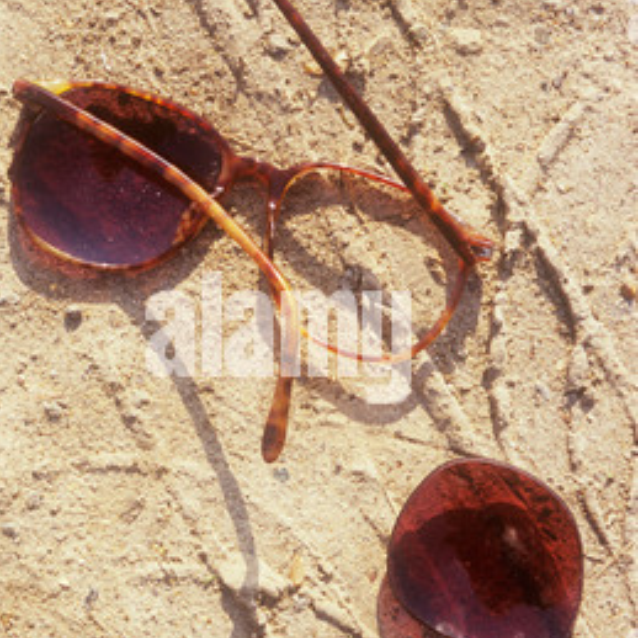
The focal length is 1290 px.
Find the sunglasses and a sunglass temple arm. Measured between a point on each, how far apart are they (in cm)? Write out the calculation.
Sunglasses: at (183, 181), depth: about 35.9 cm
Sunglass temple arm: at (336, 77), depth: about 36.0 cm
Offset across the image: about 5.2 cm
Depth offset = 36.0 - 35.9 = 0.1 cm
Straight-line distance = sqrt(offset across the image^2 + depth offset^2) = sqrt(5.2^2 + 0.1^2) = 5.2 cm
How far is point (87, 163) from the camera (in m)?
0.366
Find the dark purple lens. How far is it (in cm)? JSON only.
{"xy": [109, 181], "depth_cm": 36.6}
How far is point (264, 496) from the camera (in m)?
0.365
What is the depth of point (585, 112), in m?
0.372
